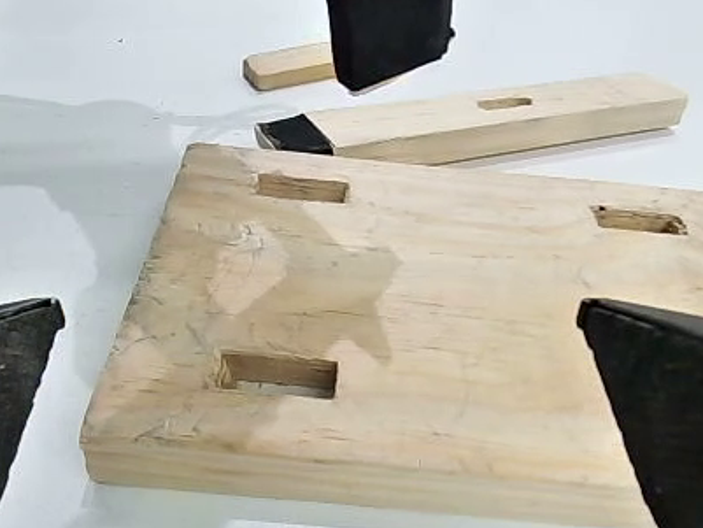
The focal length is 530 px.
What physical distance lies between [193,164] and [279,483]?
0.452ft

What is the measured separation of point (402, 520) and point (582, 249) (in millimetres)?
117

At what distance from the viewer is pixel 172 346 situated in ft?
0.502

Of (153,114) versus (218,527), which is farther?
(153,114)

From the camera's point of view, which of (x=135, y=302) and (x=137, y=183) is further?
(x=137, y=183)

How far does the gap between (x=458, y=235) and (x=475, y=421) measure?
0.248ft

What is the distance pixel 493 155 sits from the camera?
29.7cm

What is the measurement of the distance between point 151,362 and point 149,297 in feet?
0.081

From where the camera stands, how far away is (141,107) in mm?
311

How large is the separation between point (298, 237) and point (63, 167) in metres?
0.153

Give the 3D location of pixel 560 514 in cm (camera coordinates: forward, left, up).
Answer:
(15.2, -5.9, -7.1)

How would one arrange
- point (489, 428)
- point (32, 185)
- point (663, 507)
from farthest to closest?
point (32, 185)
point (489, 428)
point (663, 507)

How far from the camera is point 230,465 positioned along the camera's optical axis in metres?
0.140

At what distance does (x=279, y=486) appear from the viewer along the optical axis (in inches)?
5.85

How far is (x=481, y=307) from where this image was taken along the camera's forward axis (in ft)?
0.570

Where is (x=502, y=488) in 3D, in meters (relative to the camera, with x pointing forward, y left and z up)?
(0.144, -0.040, -0.060)

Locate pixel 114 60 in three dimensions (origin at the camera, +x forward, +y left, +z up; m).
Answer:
(0.344, 0.154, 0.132)

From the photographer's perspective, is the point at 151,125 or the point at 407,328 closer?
the point at 407,328

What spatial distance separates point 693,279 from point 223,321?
168 millimetres

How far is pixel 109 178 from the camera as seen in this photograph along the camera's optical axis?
0.262 metres

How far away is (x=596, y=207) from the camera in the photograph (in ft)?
0.733

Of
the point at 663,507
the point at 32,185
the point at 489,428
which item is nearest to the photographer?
the point at 663,507

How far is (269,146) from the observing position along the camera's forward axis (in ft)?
0.860
